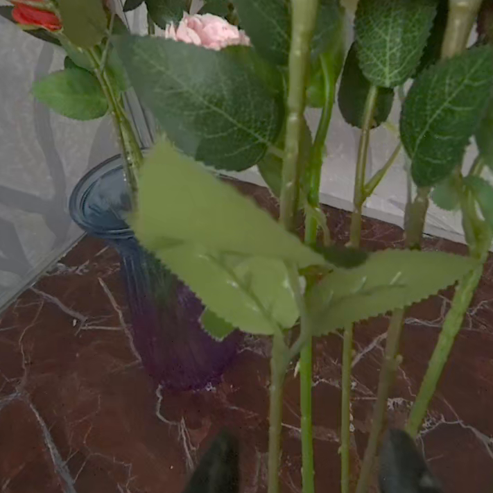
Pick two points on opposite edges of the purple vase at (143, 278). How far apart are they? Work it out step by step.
Real size ≈ 23.1 cm
Edges: (79, 182), (213, 384)
Size in pixels = √((213 - 79)² + (384 - 182)²) = 242 px
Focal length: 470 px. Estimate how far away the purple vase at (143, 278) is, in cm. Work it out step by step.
Depth = focal length · real size / size in pixels = 470 · 23.1 / 242 = 44.9 cm
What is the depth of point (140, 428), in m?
0.459
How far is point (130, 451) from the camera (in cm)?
44.3
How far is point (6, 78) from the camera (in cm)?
60.9
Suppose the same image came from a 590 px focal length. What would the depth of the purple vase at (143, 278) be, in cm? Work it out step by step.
Depth = focal length · real size / size in pixels = 590 · 23.1 / 242 = 56.3 cm
